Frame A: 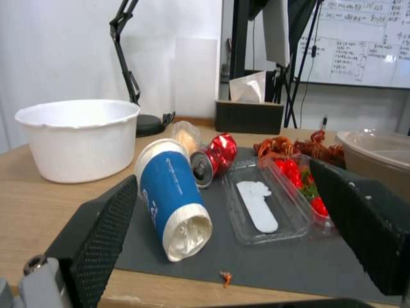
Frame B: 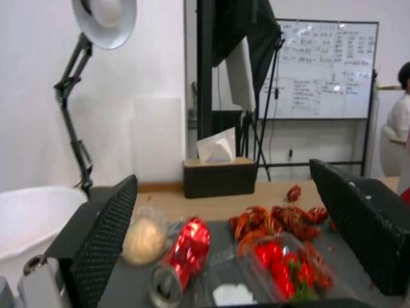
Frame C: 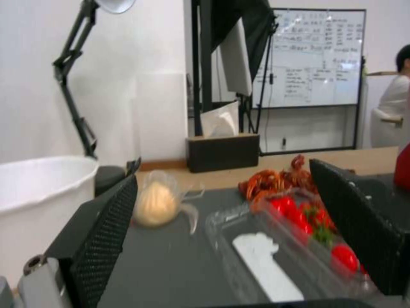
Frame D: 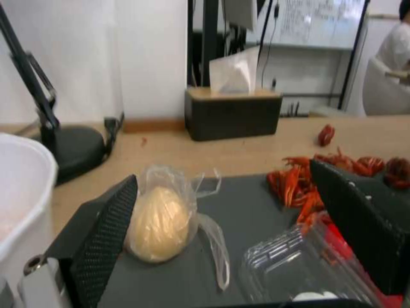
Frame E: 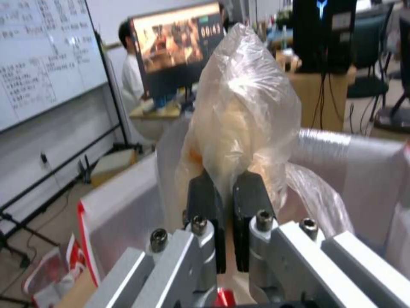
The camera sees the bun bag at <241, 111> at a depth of 0.4 ft.
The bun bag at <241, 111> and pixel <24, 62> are 8.0 ft apart.
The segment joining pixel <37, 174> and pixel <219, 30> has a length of 7.0 ft.
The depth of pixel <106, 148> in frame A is 1.3 ft.
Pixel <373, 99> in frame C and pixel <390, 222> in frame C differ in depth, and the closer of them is pixel <390, 222> in frame C.
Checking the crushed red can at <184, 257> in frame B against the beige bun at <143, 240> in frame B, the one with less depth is the crushed red can.
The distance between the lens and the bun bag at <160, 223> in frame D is 0.8 ft.
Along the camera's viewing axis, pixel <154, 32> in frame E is 4.1 ft out.
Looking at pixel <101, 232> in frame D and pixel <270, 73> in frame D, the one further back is pixel <270, 73> in frame D.
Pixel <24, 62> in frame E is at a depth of 6.0 ft.
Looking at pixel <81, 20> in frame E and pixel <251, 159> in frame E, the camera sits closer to pixel <251, 159> in frame E.
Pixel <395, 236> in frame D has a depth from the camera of 0.2 ft.
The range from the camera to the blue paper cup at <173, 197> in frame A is 0.8 ft.
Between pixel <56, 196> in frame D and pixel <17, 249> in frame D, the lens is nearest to pixel <17, 249> in frame D.
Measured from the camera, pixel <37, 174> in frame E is 7.0 ft away.
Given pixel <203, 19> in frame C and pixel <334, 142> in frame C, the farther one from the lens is pixel <334, 142> in frame C.
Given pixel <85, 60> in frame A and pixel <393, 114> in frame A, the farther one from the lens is pixel <393, 114> in frame A.
